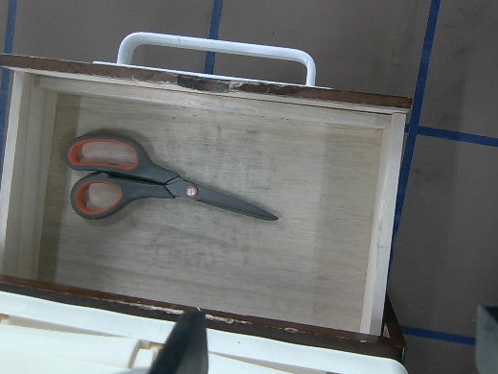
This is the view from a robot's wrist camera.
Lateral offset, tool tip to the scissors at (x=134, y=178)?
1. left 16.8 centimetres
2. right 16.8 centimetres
1
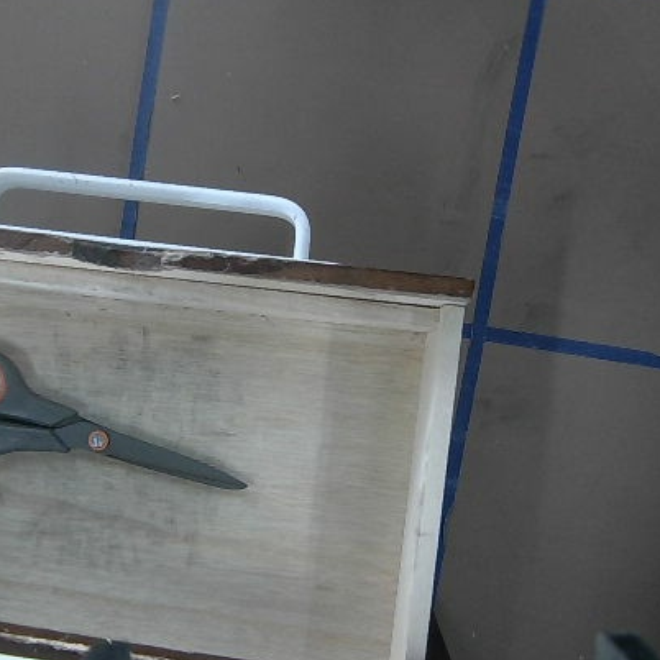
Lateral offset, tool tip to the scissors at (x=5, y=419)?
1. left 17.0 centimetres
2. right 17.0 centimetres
1
